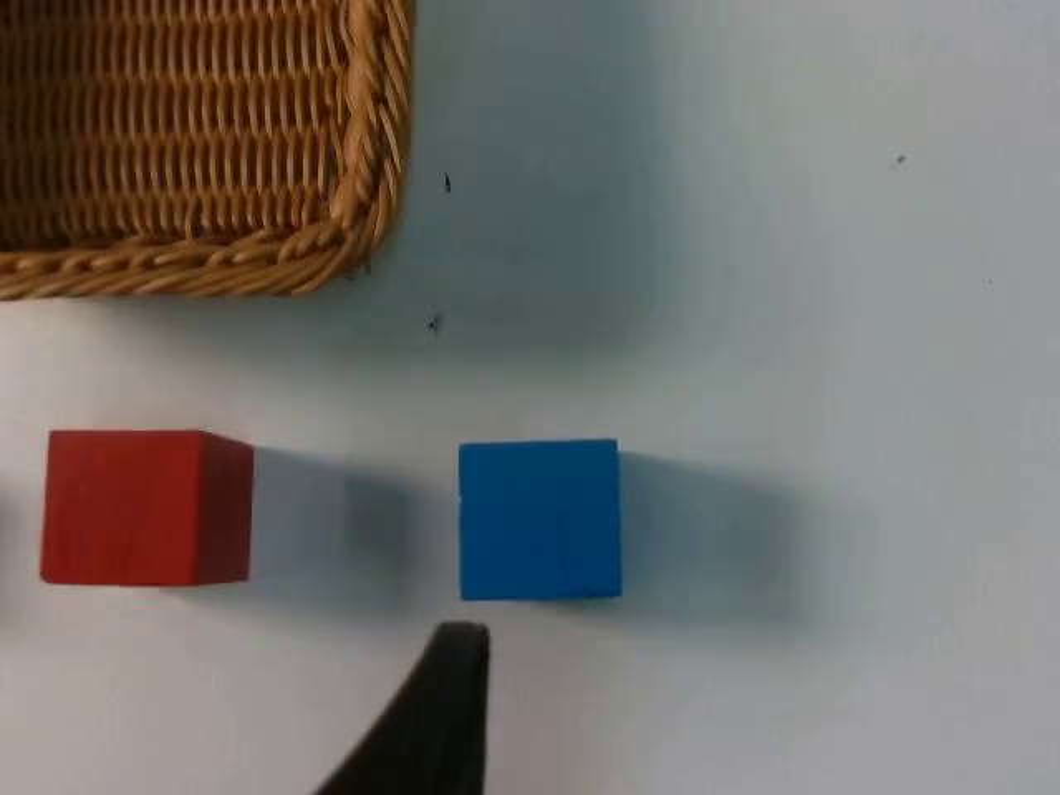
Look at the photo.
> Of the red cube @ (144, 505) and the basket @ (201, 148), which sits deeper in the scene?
the basket
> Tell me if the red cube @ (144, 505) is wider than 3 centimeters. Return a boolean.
true
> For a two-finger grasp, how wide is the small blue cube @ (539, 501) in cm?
about 4.9 centimeters
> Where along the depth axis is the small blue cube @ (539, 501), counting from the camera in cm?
about 30.9 centimeters
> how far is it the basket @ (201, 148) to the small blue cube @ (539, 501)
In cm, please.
about 19.2 centimeters
